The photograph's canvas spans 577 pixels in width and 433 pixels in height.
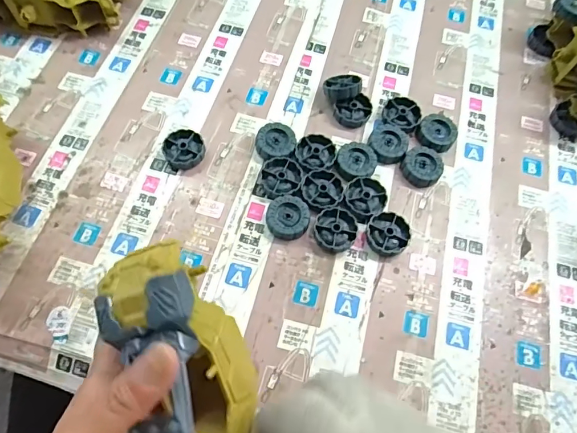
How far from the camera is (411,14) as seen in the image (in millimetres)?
533

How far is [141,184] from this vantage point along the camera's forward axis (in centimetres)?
41.8

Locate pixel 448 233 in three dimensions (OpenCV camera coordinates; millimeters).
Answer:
(149, 16, 414)

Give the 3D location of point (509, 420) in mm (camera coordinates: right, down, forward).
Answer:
(172, 159, 347)

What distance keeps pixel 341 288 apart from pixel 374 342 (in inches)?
2.03

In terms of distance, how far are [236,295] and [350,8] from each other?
366 millimetres

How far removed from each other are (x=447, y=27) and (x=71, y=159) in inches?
17.51

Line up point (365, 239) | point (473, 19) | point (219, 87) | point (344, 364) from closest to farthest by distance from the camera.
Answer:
point (344, 364) → point (365, 239) → point (219, 87) → point (473, 19)

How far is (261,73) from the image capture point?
18.73 inches

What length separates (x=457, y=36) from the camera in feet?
1.711

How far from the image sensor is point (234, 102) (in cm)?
46.1

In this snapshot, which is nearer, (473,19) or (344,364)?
(344,364)

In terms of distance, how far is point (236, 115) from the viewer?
0.453 meters

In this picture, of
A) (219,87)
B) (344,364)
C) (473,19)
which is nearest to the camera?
(344,364)

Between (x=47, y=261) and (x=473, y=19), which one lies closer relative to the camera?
(x=47, y=261)

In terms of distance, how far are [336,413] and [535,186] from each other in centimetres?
34.1

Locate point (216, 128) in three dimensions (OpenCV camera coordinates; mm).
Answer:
(-72, -88, 446)

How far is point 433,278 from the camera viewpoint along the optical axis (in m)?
0.393

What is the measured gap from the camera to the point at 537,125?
471 millimetres

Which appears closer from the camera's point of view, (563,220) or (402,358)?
(402,358)

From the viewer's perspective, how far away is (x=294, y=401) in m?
0.220

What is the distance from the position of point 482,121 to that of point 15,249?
46.8 cm
